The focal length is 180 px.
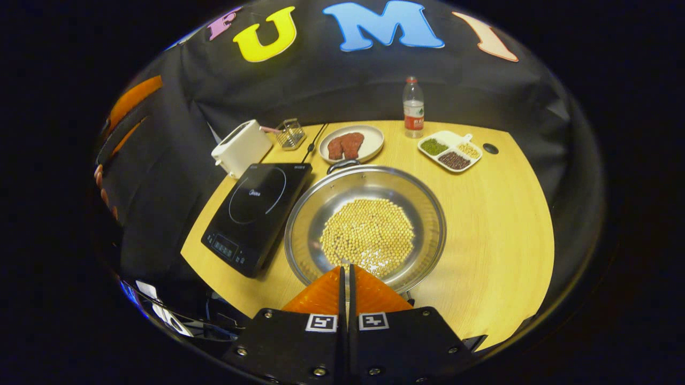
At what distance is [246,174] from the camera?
483 millimetres

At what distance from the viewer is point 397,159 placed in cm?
45.4

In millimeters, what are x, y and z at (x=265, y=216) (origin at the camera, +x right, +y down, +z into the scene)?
(-179, 50, 361)

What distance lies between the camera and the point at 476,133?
1.406ft

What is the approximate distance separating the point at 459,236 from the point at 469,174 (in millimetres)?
193

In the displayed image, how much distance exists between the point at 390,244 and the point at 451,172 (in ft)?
0.87

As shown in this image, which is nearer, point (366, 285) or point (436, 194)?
point (366, 285)

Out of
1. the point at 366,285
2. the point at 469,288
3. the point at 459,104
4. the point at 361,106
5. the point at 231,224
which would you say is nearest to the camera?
the point at 366,285

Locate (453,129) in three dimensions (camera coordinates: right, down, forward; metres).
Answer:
(0.386, -0.272, 0.472)

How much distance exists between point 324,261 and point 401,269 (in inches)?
5.55

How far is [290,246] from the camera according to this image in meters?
0.28

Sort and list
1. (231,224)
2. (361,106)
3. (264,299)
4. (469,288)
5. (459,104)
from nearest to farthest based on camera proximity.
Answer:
(469,288) → (264,299) → (231,224) → (459,104) → (361,106)

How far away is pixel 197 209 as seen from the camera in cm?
63.7

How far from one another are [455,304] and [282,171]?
1.736 feet

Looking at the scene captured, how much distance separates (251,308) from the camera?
0.878ft

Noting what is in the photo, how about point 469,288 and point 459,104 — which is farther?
point 459,104

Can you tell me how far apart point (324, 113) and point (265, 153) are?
1.000ft

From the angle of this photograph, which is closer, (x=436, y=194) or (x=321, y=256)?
(x=321, y=256)

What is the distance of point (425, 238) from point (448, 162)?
250mm

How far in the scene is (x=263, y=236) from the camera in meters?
0.33

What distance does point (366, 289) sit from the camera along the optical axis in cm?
9.9

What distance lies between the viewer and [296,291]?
285 mm

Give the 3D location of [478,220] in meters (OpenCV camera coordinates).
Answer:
(0.285, 0.057, 0.277)
